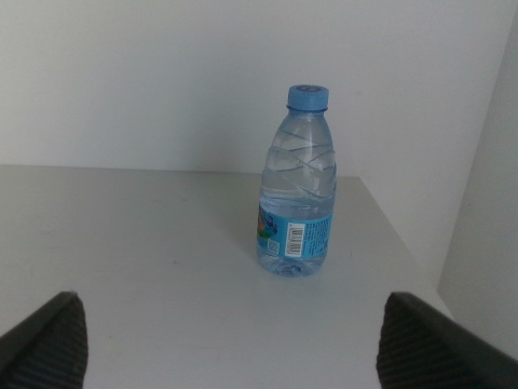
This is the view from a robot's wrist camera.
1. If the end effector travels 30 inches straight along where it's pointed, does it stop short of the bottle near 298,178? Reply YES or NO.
NO
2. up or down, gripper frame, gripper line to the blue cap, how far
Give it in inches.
up: 0.4 inches
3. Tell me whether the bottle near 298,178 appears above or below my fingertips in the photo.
above
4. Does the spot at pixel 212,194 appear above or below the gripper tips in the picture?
above
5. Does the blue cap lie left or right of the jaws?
right
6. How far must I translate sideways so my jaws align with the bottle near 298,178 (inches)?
right: 2.6 inches
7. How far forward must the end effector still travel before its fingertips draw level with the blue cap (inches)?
11.2 inches
